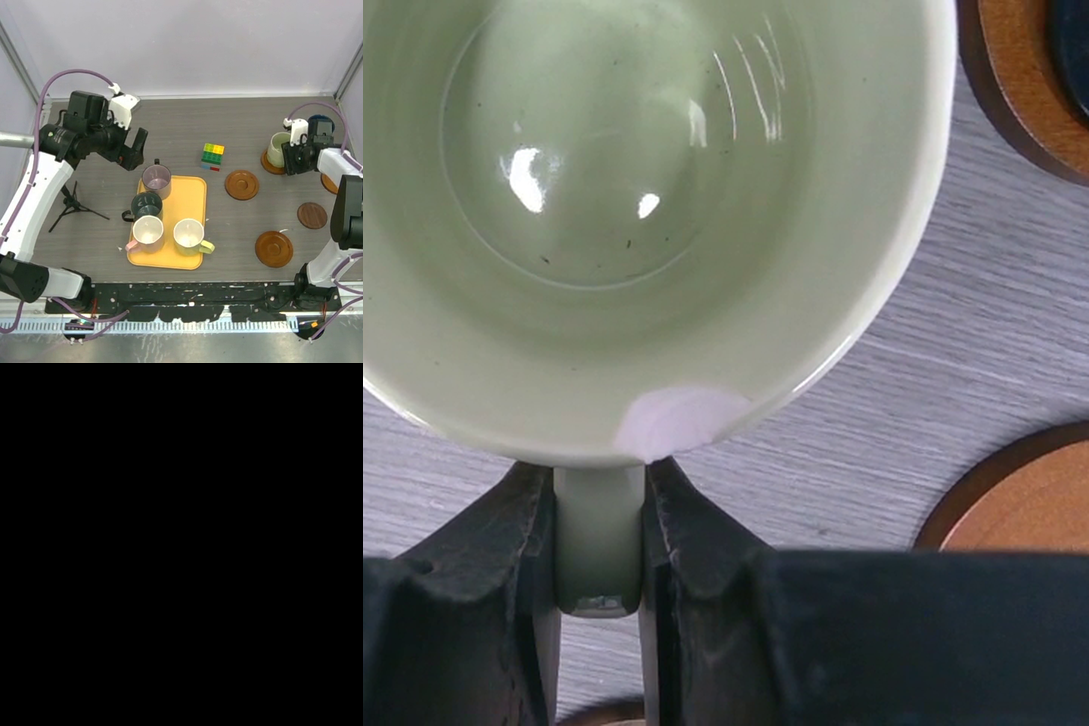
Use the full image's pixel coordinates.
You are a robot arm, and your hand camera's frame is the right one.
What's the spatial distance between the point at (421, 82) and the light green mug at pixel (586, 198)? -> approximately 4.6 cm
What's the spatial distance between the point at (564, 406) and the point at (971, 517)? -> approximately 15.5 cm
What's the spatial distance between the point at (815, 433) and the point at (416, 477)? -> approximately 11.9 cm
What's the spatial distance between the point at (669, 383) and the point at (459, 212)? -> approximately 7.7 cm
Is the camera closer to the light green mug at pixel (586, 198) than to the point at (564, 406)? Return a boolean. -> false
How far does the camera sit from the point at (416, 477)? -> approximately 18.0 cm
